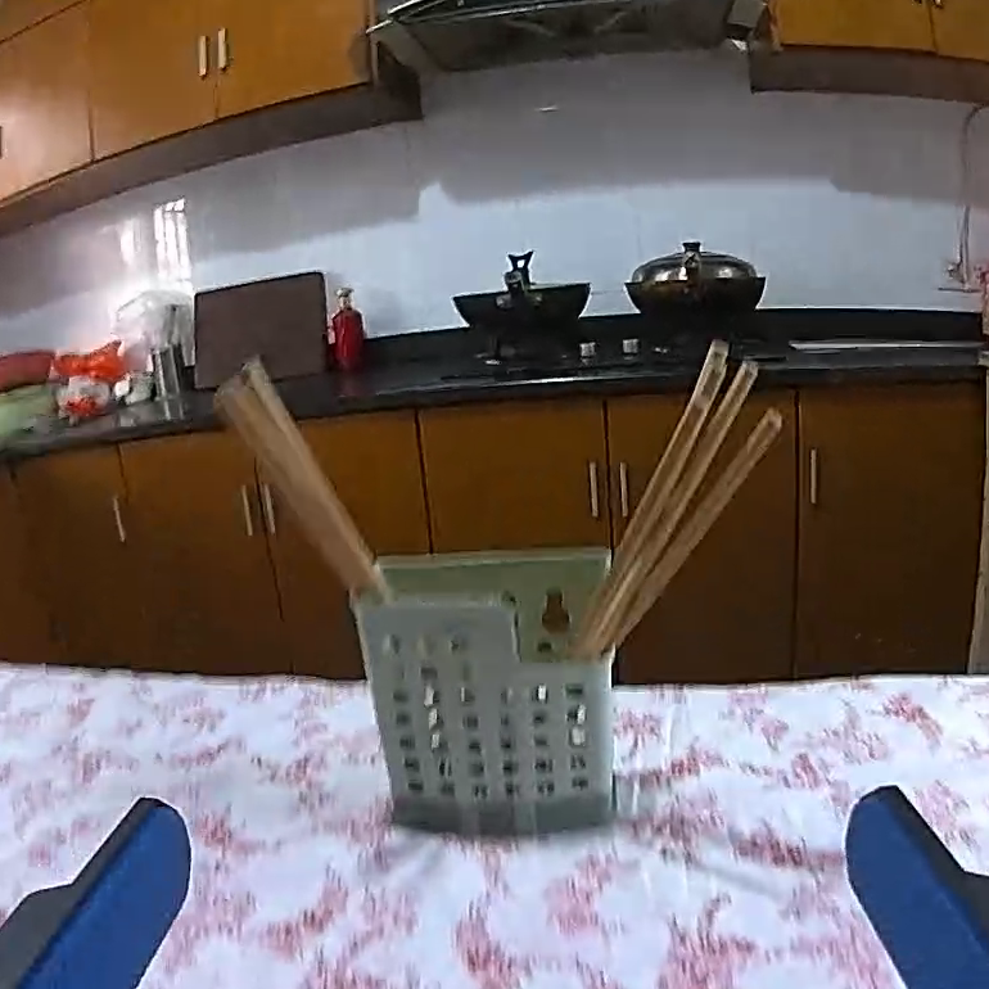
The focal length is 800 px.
Any idea how wide the utensil holder located at (496,732) is?
123 mm
how far away is the utensil holder located at (496,732) from the camera in this shot
404 mm
